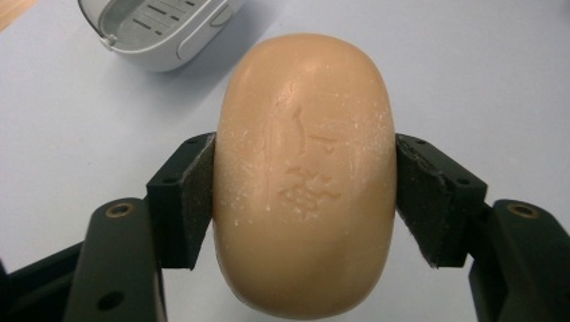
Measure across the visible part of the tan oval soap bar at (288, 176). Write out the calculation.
True size ≈ 5.3 cm
Edges: (214, 176), (394, 176)
Size in pixels = 394 − 214 = 180 px
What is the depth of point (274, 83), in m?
0.083
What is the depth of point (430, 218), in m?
0.078
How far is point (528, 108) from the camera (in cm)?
22.2
